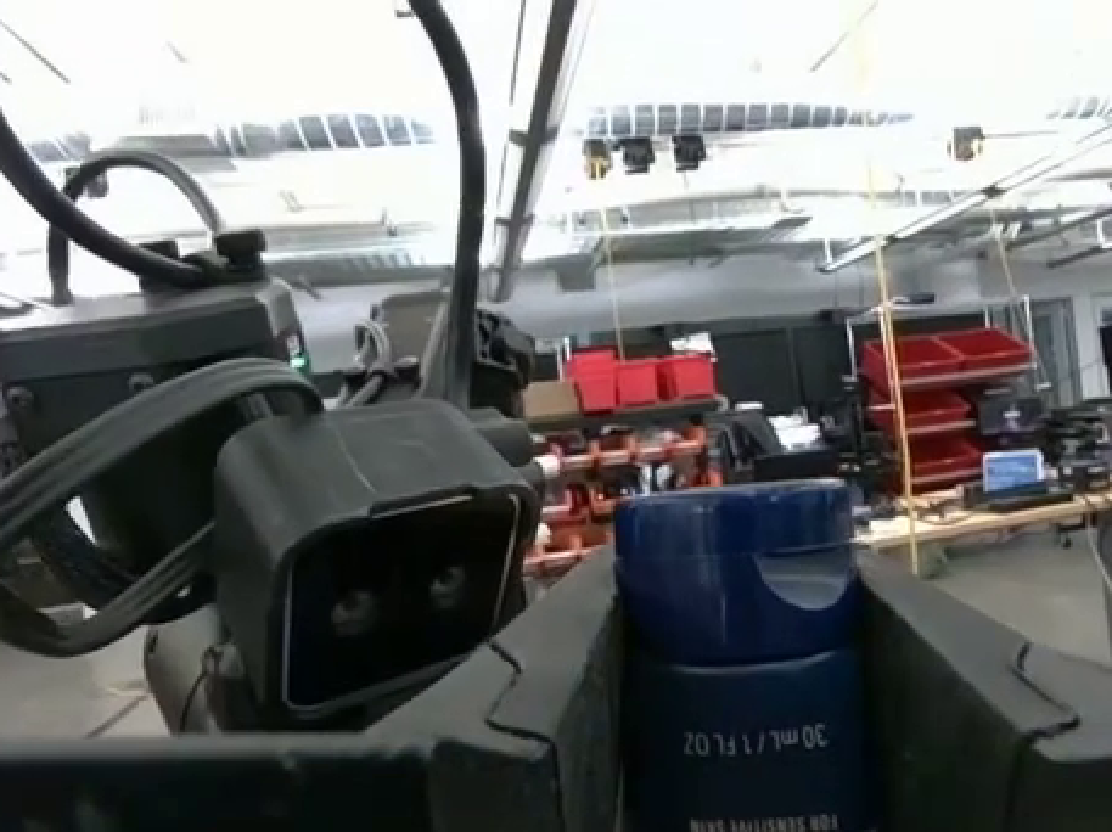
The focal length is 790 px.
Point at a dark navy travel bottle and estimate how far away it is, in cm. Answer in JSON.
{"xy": [750, 799], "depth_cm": 8.1}
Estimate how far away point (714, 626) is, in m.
0.08
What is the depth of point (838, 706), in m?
0.09
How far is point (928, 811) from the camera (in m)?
0.08
